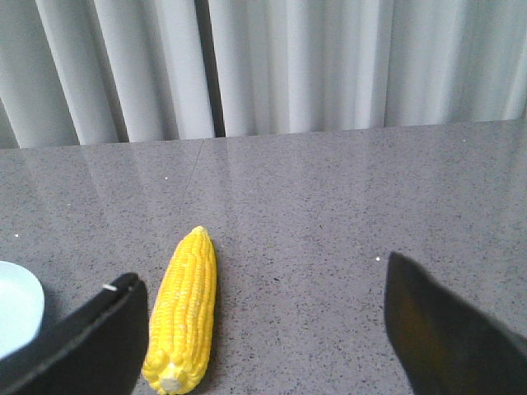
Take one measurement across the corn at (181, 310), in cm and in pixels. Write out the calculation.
True span ≈ 4.7 cm
Edges: (154, 306), (212, 315)
Apparent span = sqrt((212 - 154)^2 + (315 - 306)^2) = 59 px
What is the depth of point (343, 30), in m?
0.636
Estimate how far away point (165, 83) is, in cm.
69.6
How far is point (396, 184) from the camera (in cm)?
53.2
